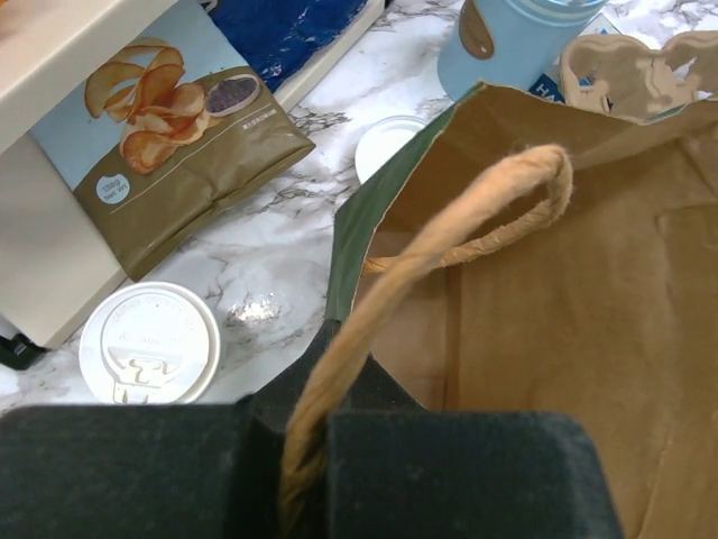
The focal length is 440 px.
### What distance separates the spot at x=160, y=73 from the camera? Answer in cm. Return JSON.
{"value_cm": 36.6}

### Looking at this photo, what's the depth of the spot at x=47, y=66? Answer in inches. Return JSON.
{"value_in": 7.4}

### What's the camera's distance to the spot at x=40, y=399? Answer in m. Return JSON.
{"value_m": 0.369}

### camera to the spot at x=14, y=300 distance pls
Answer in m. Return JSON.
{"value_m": 0.355}

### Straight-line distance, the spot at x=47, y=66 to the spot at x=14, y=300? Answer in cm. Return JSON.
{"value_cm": 24.9}

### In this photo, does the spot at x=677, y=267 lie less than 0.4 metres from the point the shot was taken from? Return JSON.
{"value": true}

